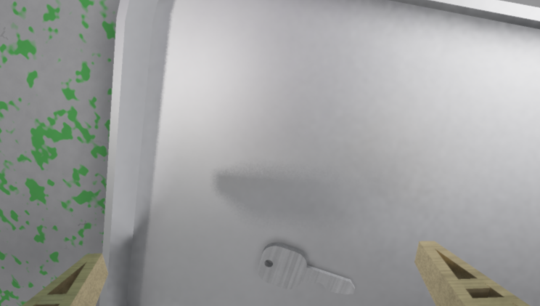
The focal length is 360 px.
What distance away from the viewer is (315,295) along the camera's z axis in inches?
6.72

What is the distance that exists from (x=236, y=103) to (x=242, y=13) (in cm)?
3.5

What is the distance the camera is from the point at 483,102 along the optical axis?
0.436ft

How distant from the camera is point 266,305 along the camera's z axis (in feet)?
0.58

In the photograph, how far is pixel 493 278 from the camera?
0.15 m

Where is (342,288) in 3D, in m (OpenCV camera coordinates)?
(0.033, 0.061, 0.164)

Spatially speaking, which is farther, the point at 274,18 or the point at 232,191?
the point at 232,191

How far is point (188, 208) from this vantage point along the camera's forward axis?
0.544 ft

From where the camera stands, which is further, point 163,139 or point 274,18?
point 163,139

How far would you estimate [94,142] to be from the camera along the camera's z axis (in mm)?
165

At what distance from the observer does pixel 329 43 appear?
0.439ft

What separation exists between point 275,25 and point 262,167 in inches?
2.30

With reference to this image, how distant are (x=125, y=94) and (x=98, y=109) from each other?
1.37 inches

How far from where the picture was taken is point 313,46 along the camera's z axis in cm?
13.5

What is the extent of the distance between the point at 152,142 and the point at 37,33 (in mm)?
69

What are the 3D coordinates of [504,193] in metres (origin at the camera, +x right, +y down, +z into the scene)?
(0.091, 0.016, 0.143)

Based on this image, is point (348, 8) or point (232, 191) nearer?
point (348, 8)

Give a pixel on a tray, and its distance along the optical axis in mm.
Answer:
(327,144), 146 mm
